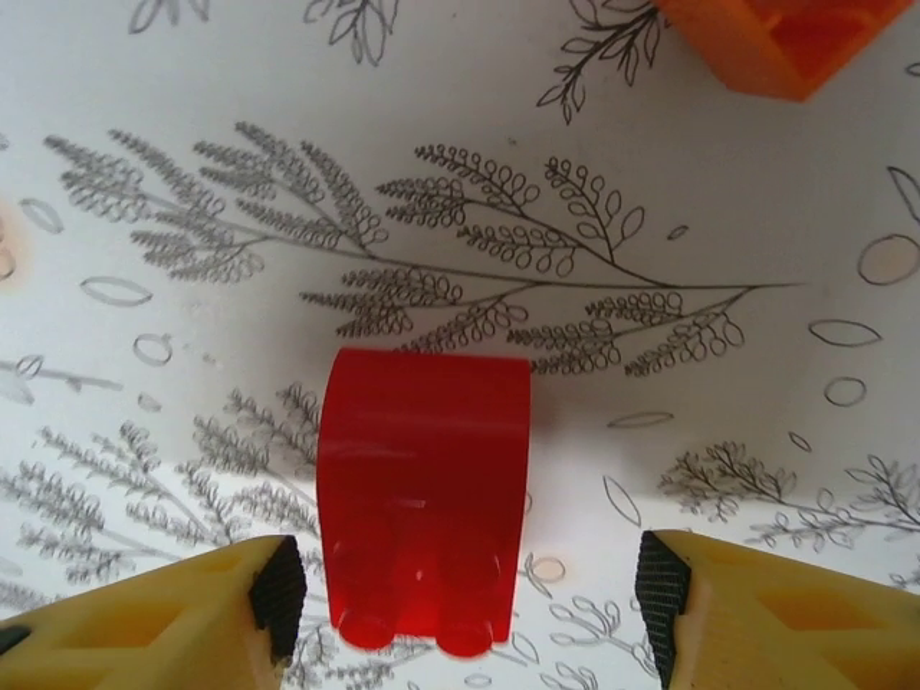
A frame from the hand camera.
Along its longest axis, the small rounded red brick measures 4.8 centimeters.
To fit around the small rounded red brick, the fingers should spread 3.1 centimeters.
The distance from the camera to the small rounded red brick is 8.3 centimeters.
